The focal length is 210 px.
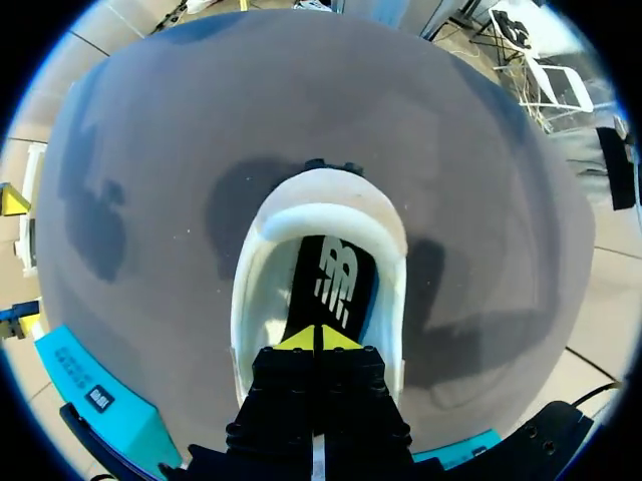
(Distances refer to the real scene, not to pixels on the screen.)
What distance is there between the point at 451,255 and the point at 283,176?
17.4cm

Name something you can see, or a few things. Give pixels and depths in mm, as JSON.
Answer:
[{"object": "black insole", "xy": [336, 282], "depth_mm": 129}]

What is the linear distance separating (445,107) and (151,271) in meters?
0.361

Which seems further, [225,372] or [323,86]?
[225,372]

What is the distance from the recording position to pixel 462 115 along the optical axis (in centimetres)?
16.2

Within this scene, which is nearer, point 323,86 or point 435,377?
point 323,86

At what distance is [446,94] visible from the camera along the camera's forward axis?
0.159 meters

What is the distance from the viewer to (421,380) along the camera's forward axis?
19.7cm

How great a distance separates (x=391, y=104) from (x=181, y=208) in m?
0.224

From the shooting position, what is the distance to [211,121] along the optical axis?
0.525 ft

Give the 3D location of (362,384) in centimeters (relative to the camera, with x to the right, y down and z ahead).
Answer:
(1.6, 5.1, 6.4)

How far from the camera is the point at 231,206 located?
170 mm

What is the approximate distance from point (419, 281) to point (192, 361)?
26.3 cm

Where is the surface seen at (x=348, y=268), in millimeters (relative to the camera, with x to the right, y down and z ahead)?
(18, 14, 128)

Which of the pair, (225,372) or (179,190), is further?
(225,372)

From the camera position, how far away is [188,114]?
6.20 inches

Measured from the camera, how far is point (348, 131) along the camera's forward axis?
0.165 metres

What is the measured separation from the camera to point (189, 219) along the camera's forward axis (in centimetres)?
17.1
